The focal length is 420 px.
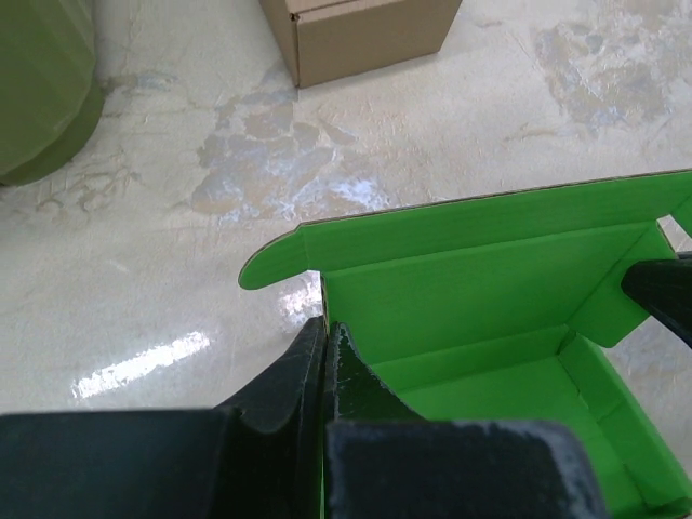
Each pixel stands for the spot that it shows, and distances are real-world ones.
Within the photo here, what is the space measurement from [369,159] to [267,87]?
73 millimetres

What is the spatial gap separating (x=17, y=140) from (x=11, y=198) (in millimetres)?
50

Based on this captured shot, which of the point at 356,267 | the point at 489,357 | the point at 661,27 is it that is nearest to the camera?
the point at 356,267

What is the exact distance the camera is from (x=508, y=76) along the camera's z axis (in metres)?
0.259

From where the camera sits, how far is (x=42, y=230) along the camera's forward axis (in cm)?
21.2

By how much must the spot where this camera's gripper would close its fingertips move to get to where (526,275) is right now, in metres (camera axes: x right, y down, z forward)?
(0.071, -0.020, 0.006)

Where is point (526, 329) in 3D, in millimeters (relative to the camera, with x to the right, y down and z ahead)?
(78, 30, 189)

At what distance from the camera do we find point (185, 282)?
0.213 meters

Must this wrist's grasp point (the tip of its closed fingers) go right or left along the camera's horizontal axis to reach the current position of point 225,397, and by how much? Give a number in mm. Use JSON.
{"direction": "left", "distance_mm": 53}

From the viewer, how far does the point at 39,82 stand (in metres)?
0.172

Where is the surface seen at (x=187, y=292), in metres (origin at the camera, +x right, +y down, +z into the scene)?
(-0.083, 0.015, 0.212)

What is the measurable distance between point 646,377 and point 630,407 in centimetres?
5.4

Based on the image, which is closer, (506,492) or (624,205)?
(506,492)

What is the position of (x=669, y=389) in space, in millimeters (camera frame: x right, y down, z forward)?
(170, 68, 224)

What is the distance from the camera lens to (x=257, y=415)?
0.235ft

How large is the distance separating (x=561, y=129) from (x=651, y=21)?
0.364 ft

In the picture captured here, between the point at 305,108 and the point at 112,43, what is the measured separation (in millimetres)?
117

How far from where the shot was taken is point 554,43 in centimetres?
26.7

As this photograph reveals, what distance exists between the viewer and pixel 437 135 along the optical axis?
9.64 inches

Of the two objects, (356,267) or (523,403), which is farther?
(523,403)

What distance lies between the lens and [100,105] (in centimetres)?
22.6

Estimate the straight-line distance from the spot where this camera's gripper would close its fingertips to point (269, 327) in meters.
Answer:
0.073

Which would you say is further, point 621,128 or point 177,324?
point 621,128

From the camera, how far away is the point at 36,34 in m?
0.162

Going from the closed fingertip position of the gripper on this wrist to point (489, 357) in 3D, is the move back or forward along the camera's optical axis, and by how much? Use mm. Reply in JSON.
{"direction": "forward", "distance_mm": 53}

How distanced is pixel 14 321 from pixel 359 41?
0.728 ft

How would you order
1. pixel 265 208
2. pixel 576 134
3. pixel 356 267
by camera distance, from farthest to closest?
1. pixel 576 134
2. pixel 265 208
3. pixel 356 267
